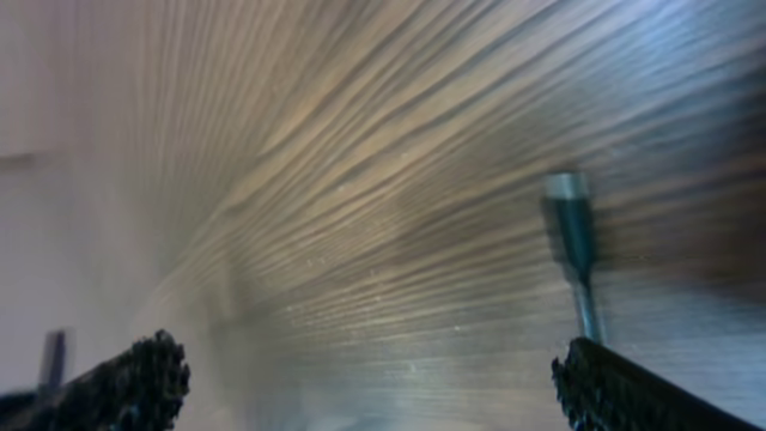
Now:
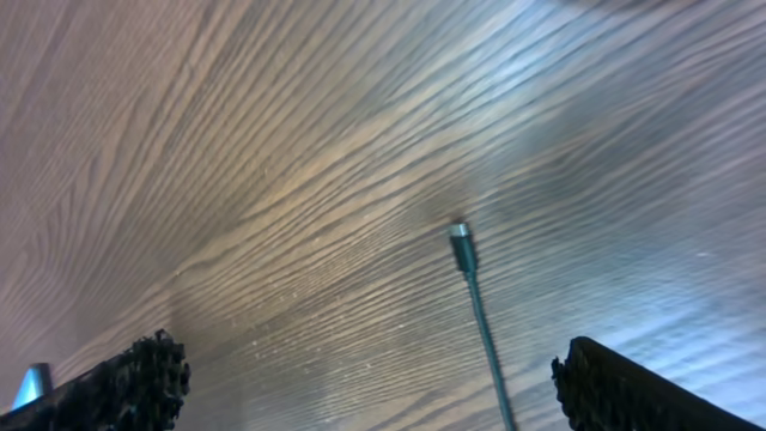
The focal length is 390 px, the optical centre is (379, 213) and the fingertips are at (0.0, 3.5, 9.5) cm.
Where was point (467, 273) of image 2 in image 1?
[574, 269]
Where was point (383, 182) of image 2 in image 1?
[427, 98]
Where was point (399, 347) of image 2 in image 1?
[454, 356]
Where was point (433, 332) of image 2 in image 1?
[507, 348]
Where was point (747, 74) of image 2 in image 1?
out of view
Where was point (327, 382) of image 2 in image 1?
[366, 374]
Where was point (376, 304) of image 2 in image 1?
[423, 291]
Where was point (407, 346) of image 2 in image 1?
[466, 358]
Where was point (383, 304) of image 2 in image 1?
[433, 293]
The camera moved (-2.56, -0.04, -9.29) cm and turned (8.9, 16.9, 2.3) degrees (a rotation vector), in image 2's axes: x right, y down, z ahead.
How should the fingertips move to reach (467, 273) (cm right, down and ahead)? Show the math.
In image 1: (574, 269)
Lens distortion: small
Corrected for the turn = (574, 269) rotated by (-8.9, -16.9, -2.3) degrees = (452, 319)
Disparity in y = 319 - 273 = 46 px
Pixels from centre = 319 - 213 = 106 px
Depth = (focal length · move down - pixels from centre · move ahead) / disparity = (390 · (-0.04) - 106 · (-9.29)) / 46 = (-15.6 - (-984.74)) / 46 = 969.14 / 46 = 21.1 cm
Right of the camera = (x - centre x) · depth / focal length = (467 - 379) · 21.1 / 390 = 4.8 cm
Down from the camera = (y - centre y) · depth / focal length = (273 - 213) · 21.1 / 390 = 3.2 cm
Offset = (right, down, depth) - fingertips = (4.8, 3.2, 21.1) - (0.0, 3.5, 9.5) = (4.8, -0.3, 11.6) cm
Would closing now pinch that exact spot? no
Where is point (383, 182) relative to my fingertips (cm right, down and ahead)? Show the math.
In image 1: (427, 98)
Lens distortion: small
Corrected for the turn = (427, 98) rotated by (-8.9, -16.9, -2.3) degrees = (308, 162)
Disparity in x = 308 - 383 = -75 px
Pixels from centre = 308 - 379 = -71 px
Depth = (focal length · move right - pixels from centre · move ahead) / disparity = (390 · (-2.56) - (-71) · (-9.29)) / (-75) = (-998.4 - 659.59) / (-75) = -1657.99 / (-75) = 22.1 cm
Right of the camera = (x - centre x) · depth / focal length = (383 - 379) · 22.1 / 390 = 0.2 cm
Down from the camera = (y - centre y) · depth / focal length = (182 - 213) · 22.1 / 390 = -1.8 cm
Offset = (right, down, depth) - fingertips = (0.2, -1.8, 22.1) - (0.0, 3.5, 9.5) = (0.2, -5.3, 12.6) cm
Would closing now pinch that exact spot? no
